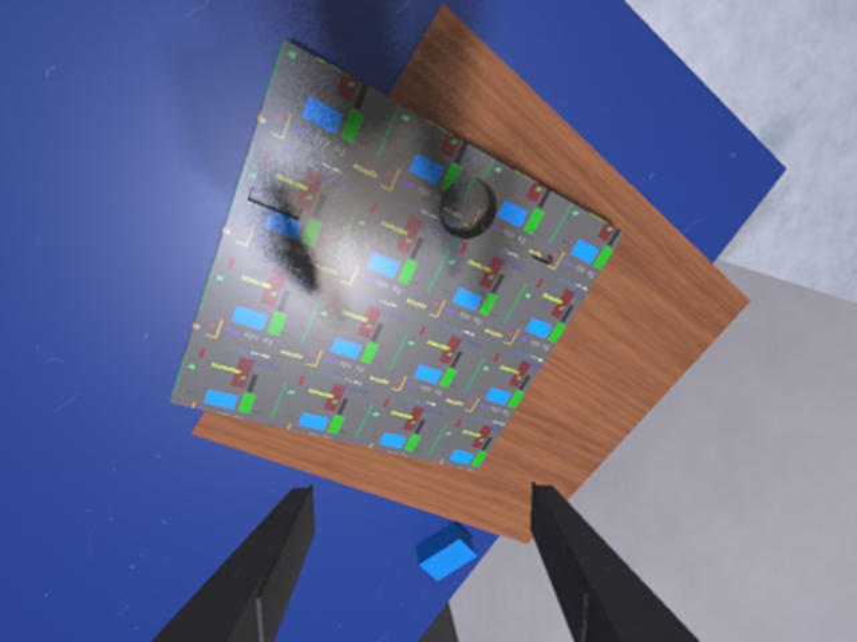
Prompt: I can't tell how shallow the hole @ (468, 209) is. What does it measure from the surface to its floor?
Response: 0.014 meters.

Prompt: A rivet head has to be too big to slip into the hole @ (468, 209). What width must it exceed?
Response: 0.031 meters.

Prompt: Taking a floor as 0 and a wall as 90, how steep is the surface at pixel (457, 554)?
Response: 0 degrees.

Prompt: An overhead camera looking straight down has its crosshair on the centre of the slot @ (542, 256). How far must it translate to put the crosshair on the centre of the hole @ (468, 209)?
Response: 0.053 meters.

